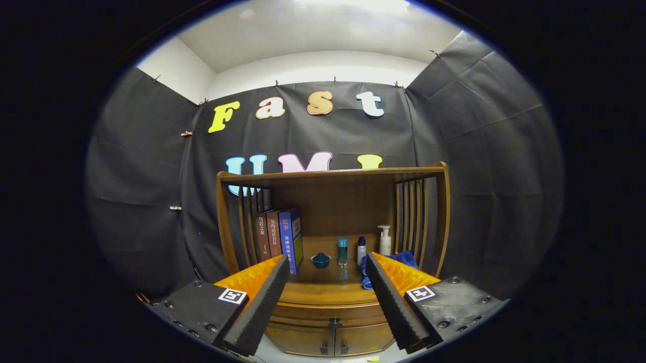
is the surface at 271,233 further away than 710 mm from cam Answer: no
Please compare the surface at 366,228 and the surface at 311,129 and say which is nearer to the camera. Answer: surface at 366,228
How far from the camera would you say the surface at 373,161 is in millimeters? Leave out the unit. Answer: 1002
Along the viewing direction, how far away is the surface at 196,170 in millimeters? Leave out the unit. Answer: 955
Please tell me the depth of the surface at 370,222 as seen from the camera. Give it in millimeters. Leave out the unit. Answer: 634
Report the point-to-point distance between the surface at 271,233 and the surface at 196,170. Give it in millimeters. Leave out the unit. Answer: 980
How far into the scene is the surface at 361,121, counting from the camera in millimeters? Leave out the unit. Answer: 1039
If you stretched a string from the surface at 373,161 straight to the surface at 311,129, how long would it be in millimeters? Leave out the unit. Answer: 472
